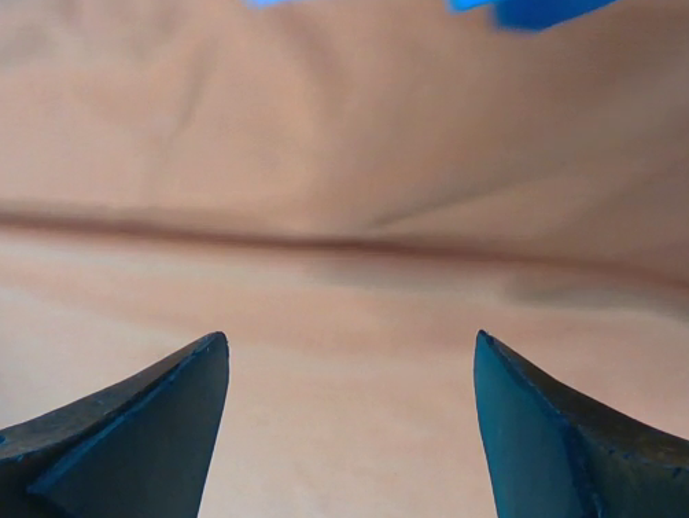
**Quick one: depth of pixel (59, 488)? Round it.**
Close to 7 cm.

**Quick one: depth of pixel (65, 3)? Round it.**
Close to 18 cm.

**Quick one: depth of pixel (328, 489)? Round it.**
Close to 25 cm.

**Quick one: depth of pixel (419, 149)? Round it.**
Close to 16 cm.

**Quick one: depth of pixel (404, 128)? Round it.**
Close to 15 cm.

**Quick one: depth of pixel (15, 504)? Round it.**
Close to 6 cm.

